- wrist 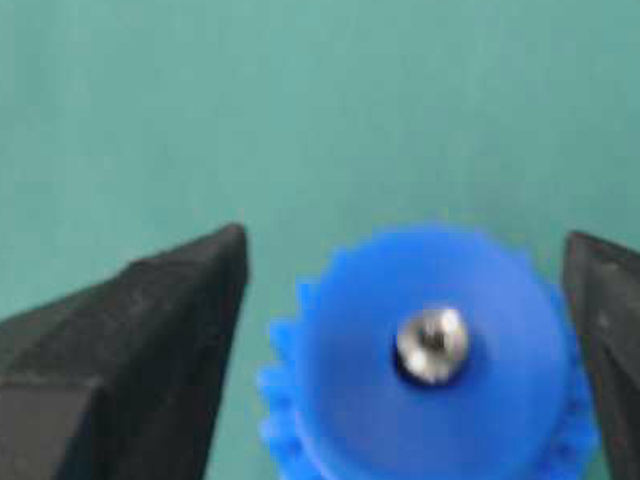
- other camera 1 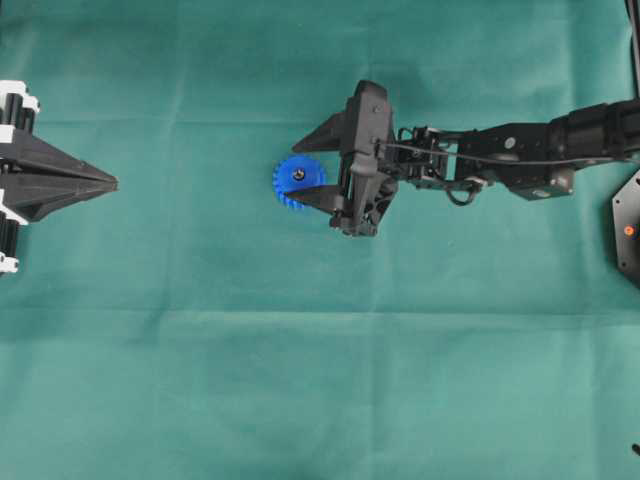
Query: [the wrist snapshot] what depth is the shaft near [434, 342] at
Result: roughly 18.0 cm
